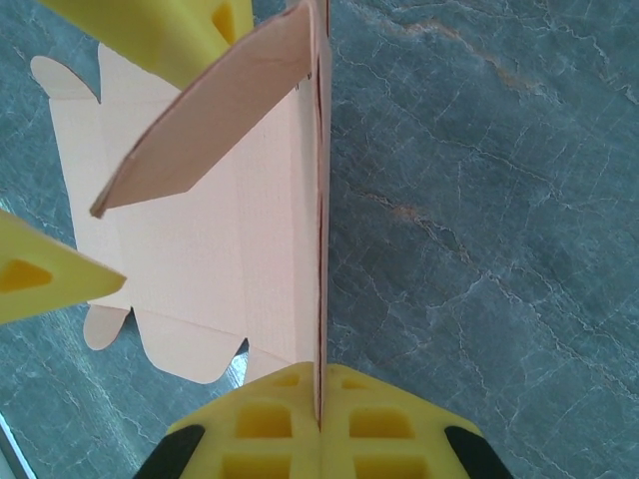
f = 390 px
> Ranking the spot at (564, 25) and the spot at (46, 90) by distance from the camera, which comes out farther? Answer in a sentence.
Of the pair the spot at (564, 25) and the spot at (46, 90), the one farther out is the spot at (46, 90).
> Tell me the distance between the spot at (420, 122) and the spot at (573, 115). In inches, please. Answer in a sentence.
The Euclidean distance from the spot at (420, 122) to the spot at (573, 115) measures 3.4 inches.
> I'd like the distance from the camera to the spot at (615, 165). In inches, please. Answer in a sentence.
Measured from the camera, the spot at (615, 165) is 8.8 inches away.
> How far away from the viewer does the spot at (420, 122) sit (inches)? Answer in a sentence.
Seen from the camera, the spot at (420, 122) lies at a depth of 9.5 inches.
> Measure the straight-line distance from the spot at (615, 165) to the spot at (46, 90). In inches, please. Answer in a sentence.
Going straight from the spot at (615, 165) to the spot at (46, 90) covers 15.1 inches.
> what is distance of the spot at (573, 115) to the camera
In inches, please. Answer in a sentence.
The range from the camera to the spot at (573, 115) is 8.9 inches.
